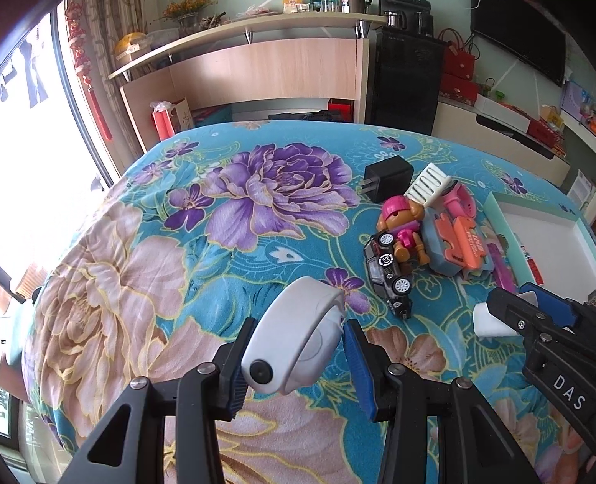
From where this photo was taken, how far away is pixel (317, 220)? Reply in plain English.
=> The distance between the lens and pixel (317, 220) is 23.4 centimeters.
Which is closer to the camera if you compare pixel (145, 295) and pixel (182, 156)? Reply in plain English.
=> Comparing how far pixel (145, 295) and pixel (182, 156) are from the camera, the nearer is pixel (145, 295).
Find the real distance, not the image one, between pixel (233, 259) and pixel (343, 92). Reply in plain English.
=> The Euclidean distance from pixel (233, 259) to pixel (343, 92) measures 136.0 centimeters.
